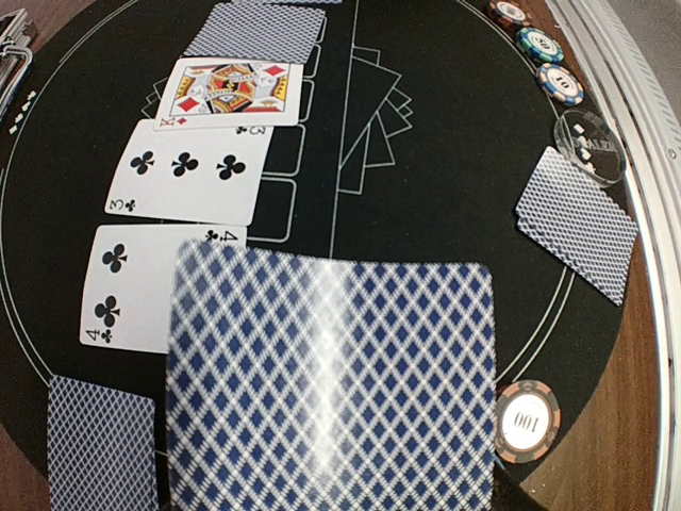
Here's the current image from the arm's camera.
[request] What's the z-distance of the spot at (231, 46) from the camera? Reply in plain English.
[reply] Measured from the camera, the spot at (231, 46) is 197 millimeters away.
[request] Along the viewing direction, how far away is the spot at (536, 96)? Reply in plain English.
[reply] The distance from the camera to the spot at (536, 96) is 210 millimeters.
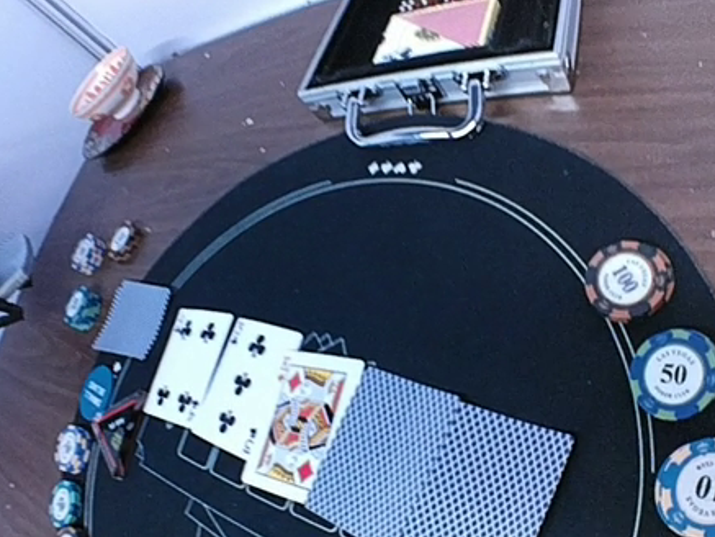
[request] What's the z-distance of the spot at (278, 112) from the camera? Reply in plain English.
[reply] Measured from the camera, the spot at (278, 112) is 485 millimeters away.
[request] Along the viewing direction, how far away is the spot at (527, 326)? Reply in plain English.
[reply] The distance from the camera to the spot at (527, 326) is 263 millimeters.
